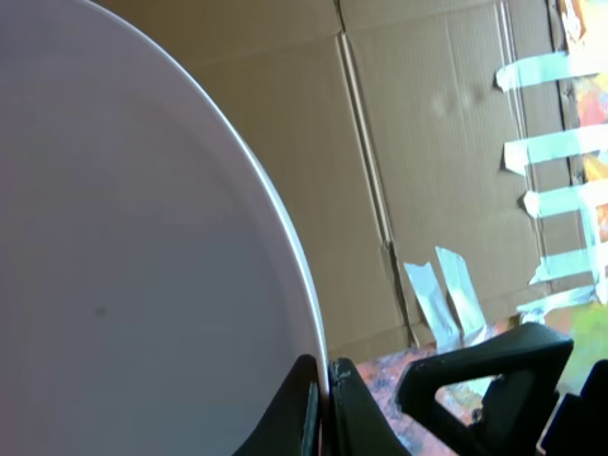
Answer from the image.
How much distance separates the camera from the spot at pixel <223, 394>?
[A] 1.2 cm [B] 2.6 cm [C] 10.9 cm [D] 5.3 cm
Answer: C
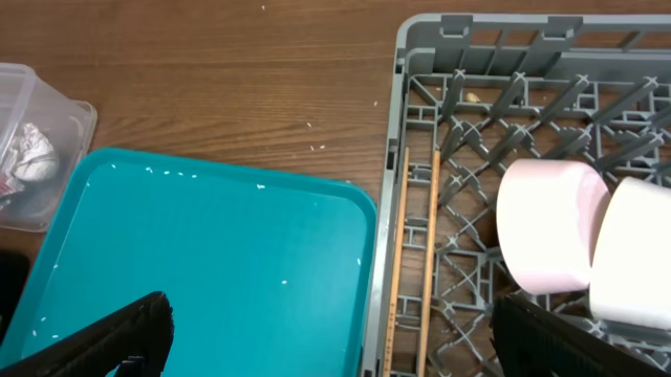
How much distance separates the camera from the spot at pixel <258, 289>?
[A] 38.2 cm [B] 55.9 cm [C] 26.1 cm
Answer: A
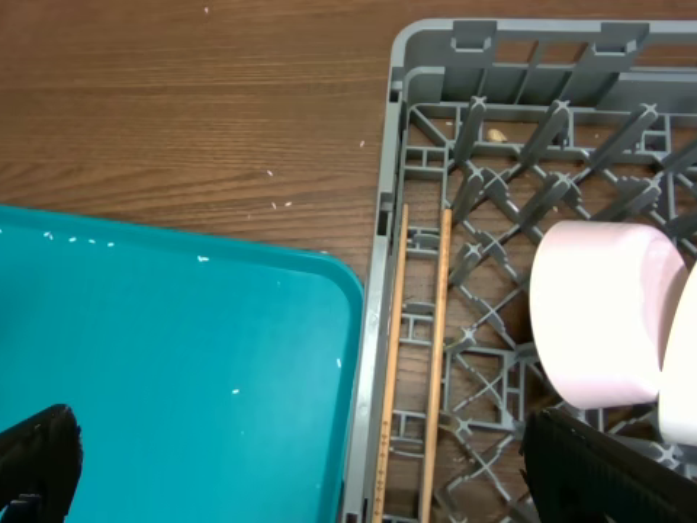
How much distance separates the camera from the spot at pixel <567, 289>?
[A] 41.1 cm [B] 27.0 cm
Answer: B
